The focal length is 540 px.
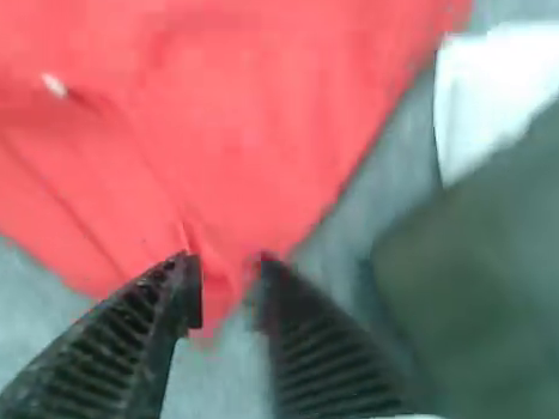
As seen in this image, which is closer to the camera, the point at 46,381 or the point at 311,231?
the point at 46,381

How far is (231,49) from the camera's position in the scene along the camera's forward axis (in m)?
0.20

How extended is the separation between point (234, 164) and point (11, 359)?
0.11 metres

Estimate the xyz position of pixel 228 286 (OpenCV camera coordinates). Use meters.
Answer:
(-0.019, 0.029, 0.201)

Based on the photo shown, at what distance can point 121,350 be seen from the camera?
0.320 ft

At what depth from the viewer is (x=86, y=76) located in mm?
189

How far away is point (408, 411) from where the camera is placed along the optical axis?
8.5 centimetres

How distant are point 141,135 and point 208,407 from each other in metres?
0.11

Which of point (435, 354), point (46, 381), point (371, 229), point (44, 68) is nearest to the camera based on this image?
point (46, 381)

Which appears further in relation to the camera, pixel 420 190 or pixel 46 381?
pixel 420 190

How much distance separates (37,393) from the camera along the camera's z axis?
0.08 m

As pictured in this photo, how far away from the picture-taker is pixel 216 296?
0.20 m

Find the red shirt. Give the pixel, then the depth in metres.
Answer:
(195, 49), 0.201 metres

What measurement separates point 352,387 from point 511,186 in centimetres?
12.6

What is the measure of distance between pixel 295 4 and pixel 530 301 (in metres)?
0.14

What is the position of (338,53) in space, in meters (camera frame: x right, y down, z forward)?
(0.023, -0.061, 0.215)

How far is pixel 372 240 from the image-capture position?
0.773ft

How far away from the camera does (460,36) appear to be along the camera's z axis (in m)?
0.24

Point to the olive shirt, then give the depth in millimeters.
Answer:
(505, 265), 192 millimeters
